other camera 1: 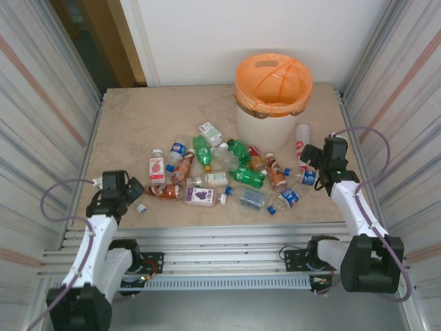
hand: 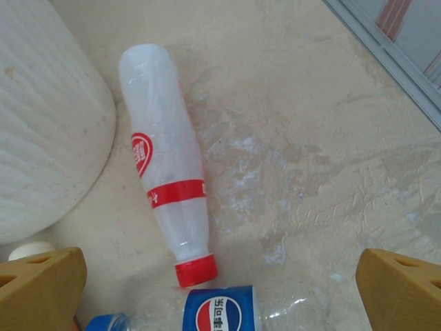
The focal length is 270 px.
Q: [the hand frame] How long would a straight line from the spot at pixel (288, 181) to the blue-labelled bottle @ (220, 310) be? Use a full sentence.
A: A string stretched from the spot at pixel (288, 181) to the blue-labelled bottle @ (220, 310) would measure 121 millimeters.
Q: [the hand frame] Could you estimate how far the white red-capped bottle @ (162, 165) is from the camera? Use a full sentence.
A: The depth of the white red-capped bottle @ (162, 165) is 205 millimeters.
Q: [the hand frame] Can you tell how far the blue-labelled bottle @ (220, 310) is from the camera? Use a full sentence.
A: The camera is separated from the blue-labelled bottle @ (220, 310) by 156 millimeters.
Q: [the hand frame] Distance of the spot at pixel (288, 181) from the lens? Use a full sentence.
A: Seen from the camera, the spot at pixel (288, 181) lies at a depth of 236 millimeters.
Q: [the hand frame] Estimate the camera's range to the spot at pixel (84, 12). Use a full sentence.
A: The camera is separated from the spot at pixel (84, 12) by 362 millimeters.
